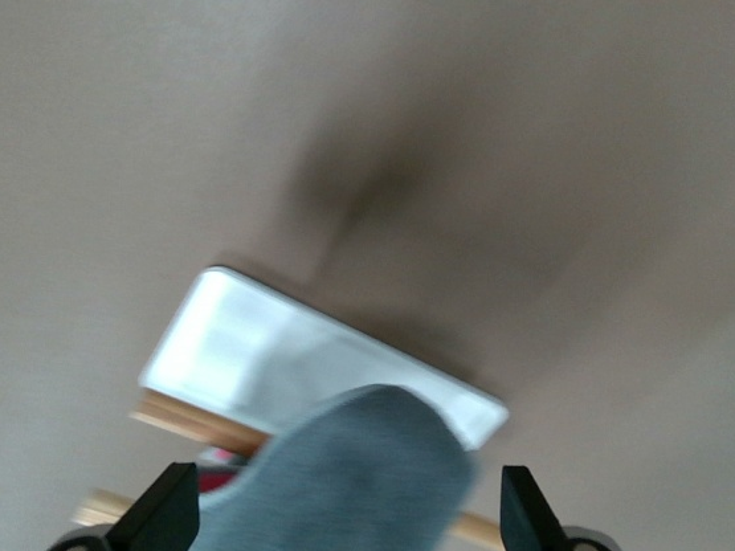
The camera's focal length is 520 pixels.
Is the grey-and-magenta cloth at column 343, row 506 leftward or rightward of the gripper?
Answer: left
Say whether I should move up or down, in my camera's view, to point at the grey-and-magenta cloth at column 343, row 506.
Answer: down
How far ahead of the fingertips, along the gripper's axis, is the grey-and-magenta cloth at column 343, row 506? A rough figure will do.
Answer: 9 cm
